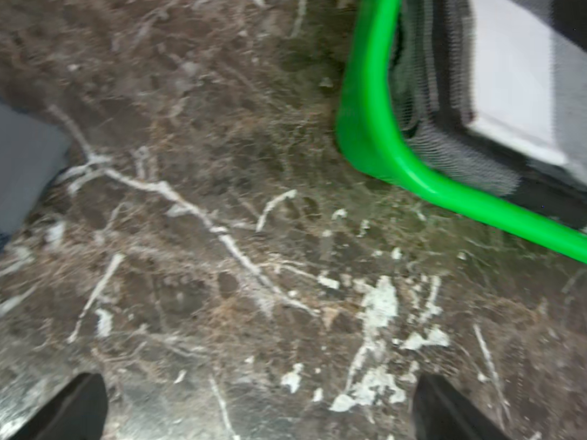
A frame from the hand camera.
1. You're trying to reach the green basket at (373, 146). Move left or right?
Right, I think.
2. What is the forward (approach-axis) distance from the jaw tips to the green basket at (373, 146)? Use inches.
The green basket at (373, 146) is 5.1 inches ahead.
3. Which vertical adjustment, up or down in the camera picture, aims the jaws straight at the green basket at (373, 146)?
Up, toward the green basket at (373, 146).
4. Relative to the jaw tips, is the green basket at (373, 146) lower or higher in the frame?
The green basket at (373, 146) is higher in the frame.
